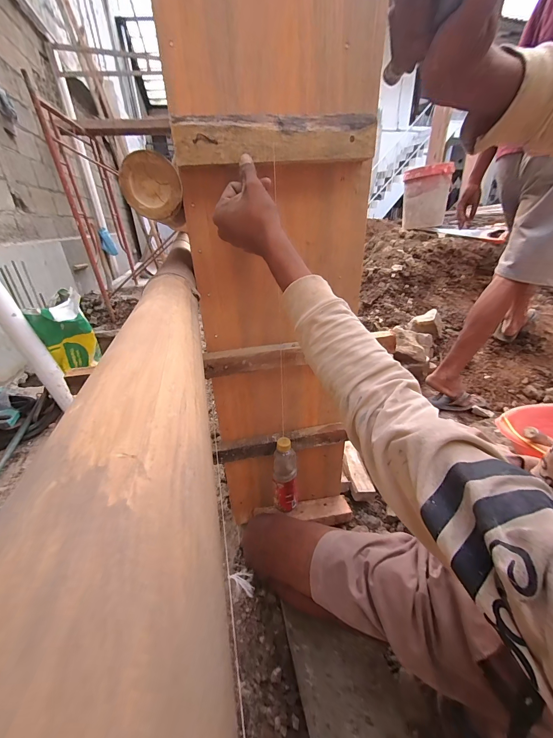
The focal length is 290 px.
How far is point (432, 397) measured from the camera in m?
1.28

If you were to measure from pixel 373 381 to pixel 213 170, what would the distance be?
0.36 m

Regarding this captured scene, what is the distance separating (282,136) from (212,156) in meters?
0.10

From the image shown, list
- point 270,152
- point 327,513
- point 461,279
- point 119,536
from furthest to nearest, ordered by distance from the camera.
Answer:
point 461,279, point 327,513, point 270,152, point 119,536

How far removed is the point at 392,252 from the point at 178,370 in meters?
2.18

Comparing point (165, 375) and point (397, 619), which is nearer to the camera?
point (165, 375)

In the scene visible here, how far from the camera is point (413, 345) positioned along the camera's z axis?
4.523 feet

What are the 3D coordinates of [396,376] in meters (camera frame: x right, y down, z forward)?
(0.127, 0.009, 0.315)

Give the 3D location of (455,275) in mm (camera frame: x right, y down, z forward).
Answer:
(1080, -567, 1825)

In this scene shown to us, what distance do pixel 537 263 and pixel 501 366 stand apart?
0.57 metres

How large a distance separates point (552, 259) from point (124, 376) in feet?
4.44

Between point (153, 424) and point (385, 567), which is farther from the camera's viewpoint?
point (385, 567)

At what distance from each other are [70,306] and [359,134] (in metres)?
1.32

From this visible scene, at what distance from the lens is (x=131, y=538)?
6.2 cm

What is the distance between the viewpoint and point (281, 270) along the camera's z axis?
36.2cm

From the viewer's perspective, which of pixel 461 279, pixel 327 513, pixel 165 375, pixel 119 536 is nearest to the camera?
pixel 119 536

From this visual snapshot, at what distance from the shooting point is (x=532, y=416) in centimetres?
91.6

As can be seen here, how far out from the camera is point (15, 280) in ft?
5.70

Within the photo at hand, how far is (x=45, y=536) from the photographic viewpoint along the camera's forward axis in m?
0.06

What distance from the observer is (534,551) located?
16.4 centimetres

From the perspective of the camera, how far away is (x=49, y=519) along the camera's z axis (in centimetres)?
6.1

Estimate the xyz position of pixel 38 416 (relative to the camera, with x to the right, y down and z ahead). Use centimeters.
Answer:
(-109.9, 22.0, 125.7)

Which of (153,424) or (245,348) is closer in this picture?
(153,424)
